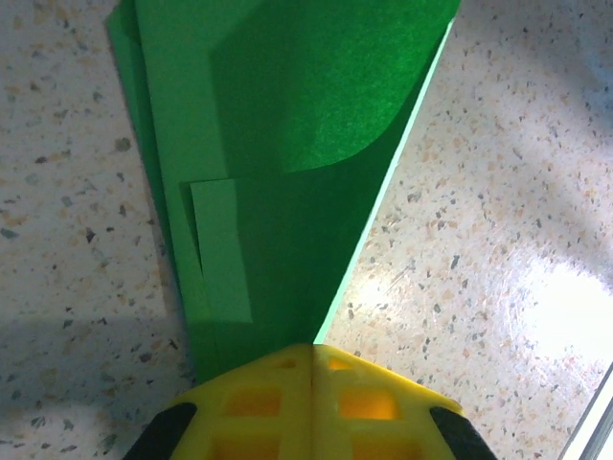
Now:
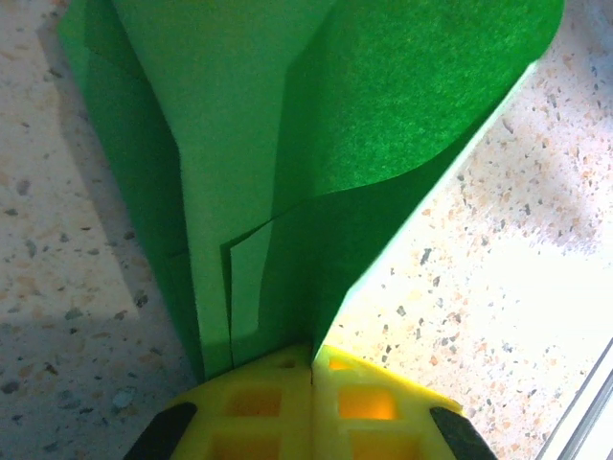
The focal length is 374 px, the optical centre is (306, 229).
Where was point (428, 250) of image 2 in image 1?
[457, 257]
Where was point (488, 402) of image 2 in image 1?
[516, 393]
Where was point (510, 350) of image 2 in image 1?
[531, 347]
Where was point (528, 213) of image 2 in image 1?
[539, 226]
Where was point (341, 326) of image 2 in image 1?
[388, 319]
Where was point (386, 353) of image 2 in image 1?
[426, 344]
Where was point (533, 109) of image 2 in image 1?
[538, 139]
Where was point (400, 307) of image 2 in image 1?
[436, 305]
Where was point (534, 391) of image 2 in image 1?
[556, 386]
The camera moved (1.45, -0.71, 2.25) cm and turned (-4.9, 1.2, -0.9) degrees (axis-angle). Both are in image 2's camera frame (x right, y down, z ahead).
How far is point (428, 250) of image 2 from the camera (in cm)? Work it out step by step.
Match in image 1: (457, 257)
Lens distortion: small
Without the rotation = (457, 257) rotated by (4.9, -1.2, 0.9) degrees = (447, 227)
Parallax in y = 227 − 250 = -23 px
Pixels from centre = 227 − 229 = -2 px
Depth = (focal length × move down − pixels from centre × move ahead) / parallax = (374 × (-0.71) − (-2) × 2.25) / (-23) = (-265.54 − (-4.5)) / (-23) = -261.04 / (-23) = 11.3 cm
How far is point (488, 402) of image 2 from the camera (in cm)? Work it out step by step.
Match in image 1: (516, 393)
Lens distortion: small
Without the rotation = (516, 393) rotated by (4.9, -1.2, 0.9) degrees = (497, 358)
Parallax in y = 358 − 402 = -44 px
Pixels from centre = 358 − 229 = 129 px
Depth = (focal length × move down − pixels from centre × move ahead) / parallax = (374 × (-0.71) − 129 × 2.25) / (-44) = (-265.54 − 290.25) / (-44) = -555.79 / (-44) = 12.6 cm
